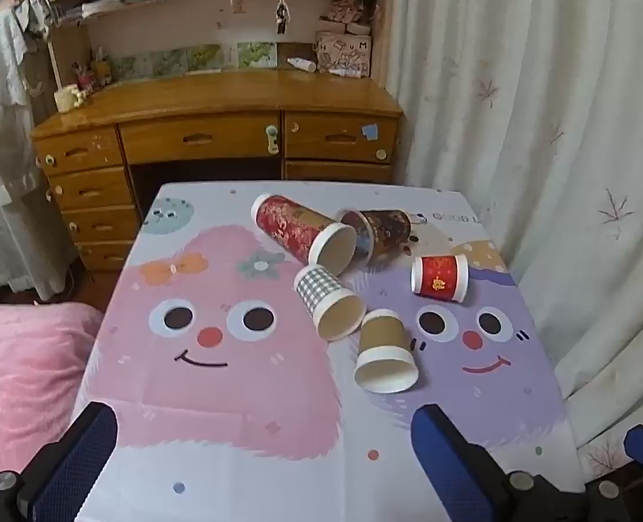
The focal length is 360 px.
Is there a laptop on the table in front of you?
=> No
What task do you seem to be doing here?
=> Probably picking up or sorting cups
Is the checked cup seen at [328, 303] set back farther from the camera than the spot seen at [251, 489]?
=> yes
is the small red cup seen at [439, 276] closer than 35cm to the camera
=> no
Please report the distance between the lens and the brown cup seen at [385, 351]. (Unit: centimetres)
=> 40.3cm
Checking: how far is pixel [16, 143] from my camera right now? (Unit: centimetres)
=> 97.4cm
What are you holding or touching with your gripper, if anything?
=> Nothing
